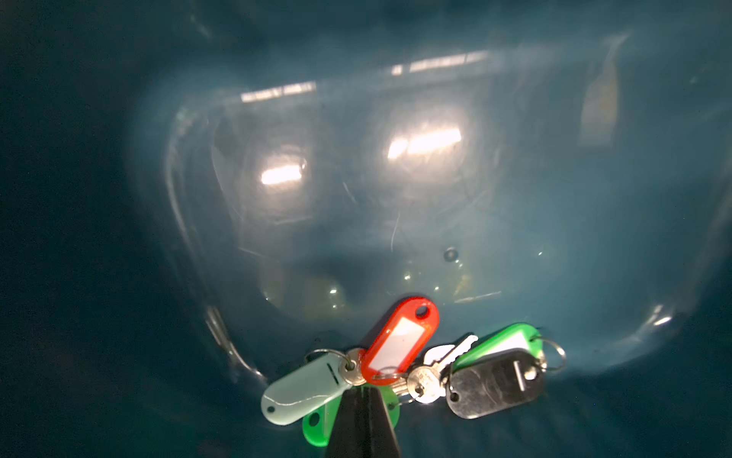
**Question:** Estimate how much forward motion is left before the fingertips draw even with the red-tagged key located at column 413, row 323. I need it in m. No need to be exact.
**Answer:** Around 0.03 m forward.

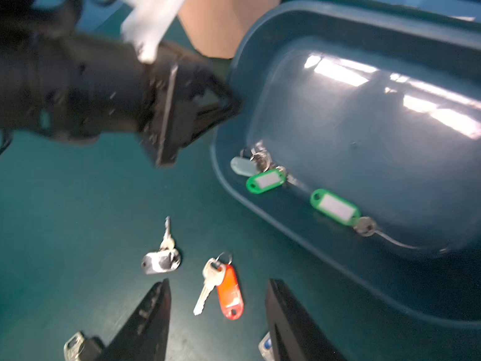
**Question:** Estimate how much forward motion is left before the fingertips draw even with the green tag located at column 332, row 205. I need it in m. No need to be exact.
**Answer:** Around 0.12 m forward.

